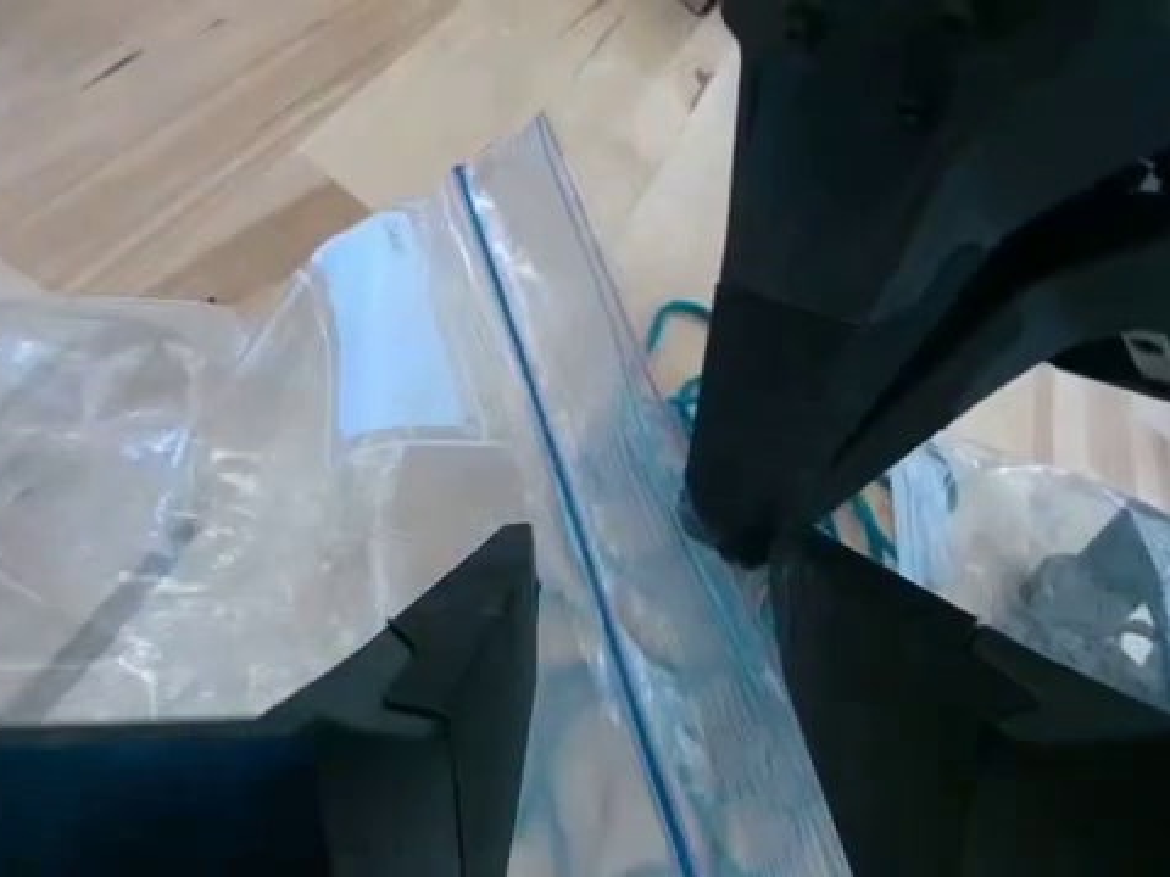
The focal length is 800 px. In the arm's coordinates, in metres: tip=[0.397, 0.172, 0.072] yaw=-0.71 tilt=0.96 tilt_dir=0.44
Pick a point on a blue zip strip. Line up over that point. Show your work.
Blue zip strip: at (552, 449)
Going straight down, the gripper lands at: (436, 677)
Offset right in the picture ~ 0.027 m
Offset up in the picture ~ 0.064 m
Picture right, in the arm's axes = (cos(yaw), sin(yaw)) = (cos(-0.71), sin(-0.71)) = (0.758, -0.652)
Picture up, in the arm's axes = (-sin(yaw), cos(yaw)) = (0.652, 0.758)
Move = offset right * picture right + offset up * picture up = 0.027 * (0.758, -0.652) + 0.064 * (0.652, 0.758) = (0.062, 0.031) m
Goal = tip + move = (0.397, 0.172) + (0.062, 0.031) = (0.459, 0.203) m
Distance to move = sqrt(0.062**2 + 0.031**2) = 0.069 m
Already lined up (within 0.02 m)? 0.069 >= 0.02, so no
